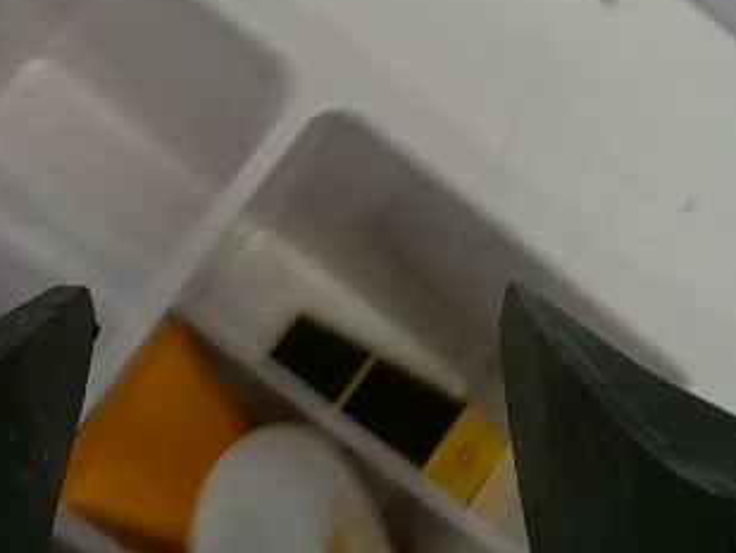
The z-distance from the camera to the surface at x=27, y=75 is 30.2 centimeters.
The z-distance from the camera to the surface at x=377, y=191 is 26.3 centimeters.
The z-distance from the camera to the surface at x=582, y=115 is 33.9 centimeters.
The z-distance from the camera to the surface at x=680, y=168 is 34.4 centimeters.
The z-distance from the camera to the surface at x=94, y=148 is 30.3 centimeters.
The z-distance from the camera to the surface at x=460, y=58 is 33.4 centimeters.
